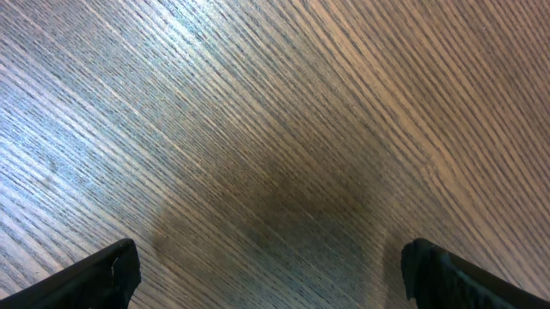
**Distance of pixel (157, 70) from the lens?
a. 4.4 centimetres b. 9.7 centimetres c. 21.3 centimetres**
b. 9.7 centimetres

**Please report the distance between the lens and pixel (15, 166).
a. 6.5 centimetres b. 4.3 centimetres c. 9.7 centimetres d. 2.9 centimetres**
c. 9.7 centimetres

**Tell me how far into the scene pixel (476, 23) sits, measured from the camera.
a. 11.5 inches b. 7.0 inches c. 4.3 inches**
c. 4.3 inches

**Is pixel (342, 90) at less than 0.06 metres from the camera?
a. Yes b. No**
b. No

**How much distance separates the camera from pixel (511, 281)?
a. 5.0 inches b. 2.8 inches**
a. 5.0 inches

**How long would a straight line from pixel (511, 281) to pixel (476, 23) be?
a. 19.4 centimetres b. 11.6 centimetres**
b. 11.6 centimetres

